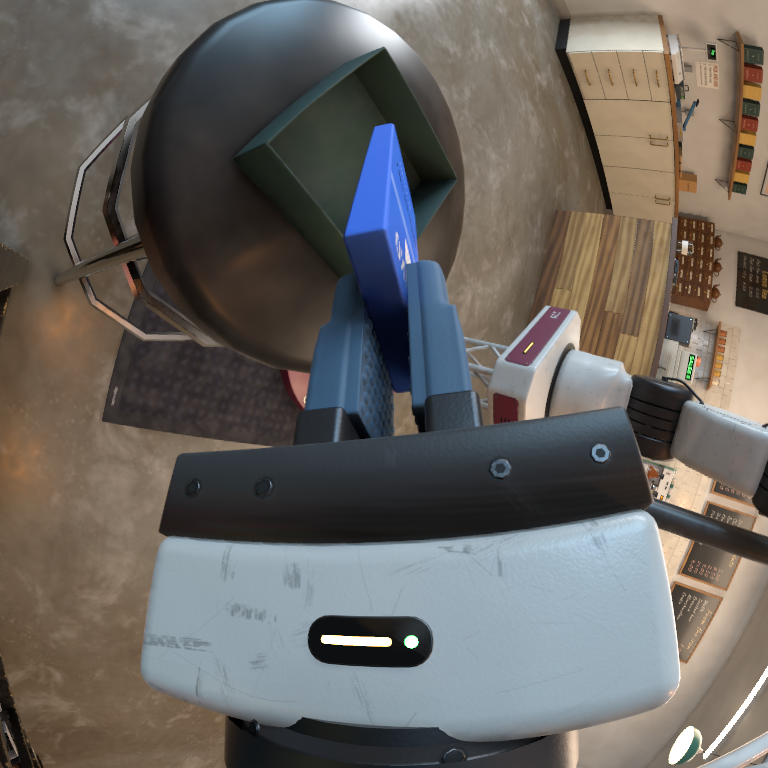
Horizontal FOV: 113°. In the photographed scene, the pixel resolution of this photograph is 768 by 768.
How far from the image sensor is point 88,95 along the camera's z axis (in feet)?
1.568

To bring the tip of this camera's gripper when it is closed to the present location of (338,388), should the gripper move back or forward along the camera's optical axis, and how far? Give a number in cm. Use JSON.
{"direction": "back", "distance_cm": 4.1}

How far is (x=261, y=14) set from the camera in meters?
0.175

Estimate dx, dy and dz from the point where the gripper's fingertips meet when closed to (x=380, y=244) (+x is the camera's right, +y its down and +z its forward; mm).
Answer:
(-6, -8, -41)

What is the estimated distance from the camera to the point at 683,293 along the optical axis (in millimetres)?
3558

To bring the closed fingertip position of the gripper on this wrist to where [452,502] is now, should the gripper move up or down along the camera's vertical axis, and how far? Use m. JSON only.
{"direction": "down", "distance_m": 0.044}

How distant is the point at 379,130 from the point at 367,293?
121mm

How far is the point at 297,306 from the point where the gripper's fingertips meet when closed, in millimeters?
159

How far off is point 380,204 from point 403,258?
0.069 feet

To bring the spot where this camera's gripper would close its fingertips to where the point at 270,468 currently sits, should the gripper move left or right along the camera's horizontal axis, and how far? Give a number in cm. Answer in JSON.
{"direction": "left", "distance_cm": 2.7}

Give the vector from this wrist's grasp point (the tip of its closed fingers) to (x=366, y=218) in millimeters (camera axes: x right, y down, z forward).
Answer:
(-9, -16, -39)

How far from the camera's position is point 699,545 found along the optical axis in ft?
10.202

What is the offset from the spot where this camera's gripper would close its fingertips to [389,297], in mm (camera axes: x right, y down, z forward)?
(-4, 2, -29)

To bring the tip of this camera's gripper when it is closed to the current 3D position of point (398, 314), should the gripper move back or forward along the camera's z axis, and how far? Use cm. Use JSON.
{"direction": "back", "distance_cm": 2.5}

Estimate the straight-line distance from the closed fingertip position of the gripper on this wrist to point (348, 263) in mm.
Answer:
137

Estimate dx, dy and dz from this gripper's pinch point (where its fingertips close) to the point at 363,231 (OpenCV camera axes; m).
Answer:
(-0.010, -0.011, -0.043)

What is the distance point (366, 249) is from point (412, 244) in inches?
3.01

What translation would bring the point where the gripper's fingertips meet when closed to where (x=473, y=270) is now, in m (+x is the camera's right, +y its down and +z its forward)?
(0.416, -0.509, 1.612)

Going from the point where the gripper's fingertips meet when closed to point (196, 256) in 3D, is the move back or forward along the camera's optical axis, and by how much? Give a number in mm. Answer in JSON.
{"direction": "forward", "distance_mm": 82}

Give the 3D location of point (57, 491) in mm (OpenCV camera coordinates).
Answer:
(-754, 248, 650)
